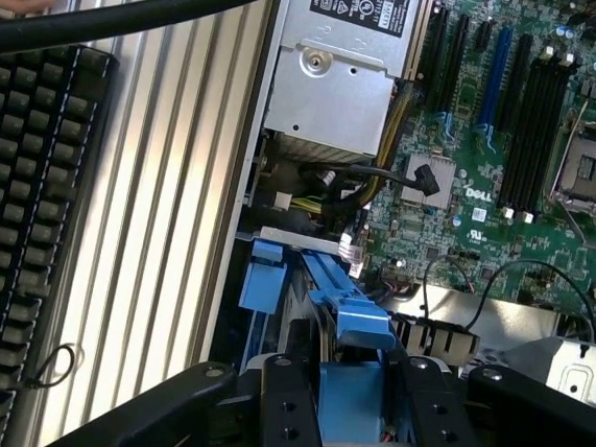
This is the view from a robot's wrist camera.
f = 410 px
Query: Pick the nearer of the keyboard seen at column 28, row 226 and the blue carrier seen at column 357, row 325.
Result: blue carrier
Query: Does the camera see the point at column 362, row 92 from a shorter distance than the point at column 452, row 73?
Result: Yep.
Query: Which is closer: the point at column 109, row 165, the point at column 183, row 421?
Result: point at column 183, row 421
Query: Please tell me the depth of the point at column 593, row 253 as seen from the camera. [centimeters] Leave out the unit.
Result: 40.1
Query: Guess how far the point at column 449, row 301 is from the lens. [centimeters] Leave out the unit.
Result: 39.9
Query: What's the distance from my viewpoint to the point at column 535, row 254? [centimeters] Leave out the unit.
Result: 39.4
